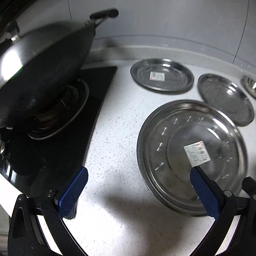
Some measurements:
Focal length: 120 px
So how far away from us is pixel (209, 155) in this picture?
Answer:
170 millimetres
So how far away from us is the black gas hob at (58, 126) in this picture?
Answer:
228 millimetres
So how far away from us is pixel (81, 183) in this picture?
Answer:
92 millimetres
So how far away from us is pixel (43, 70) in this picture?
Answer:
121 millimetres
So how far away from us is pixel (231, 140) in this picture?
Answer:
165 millimetres
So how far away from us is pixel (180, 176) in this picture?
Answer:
160 millimetres
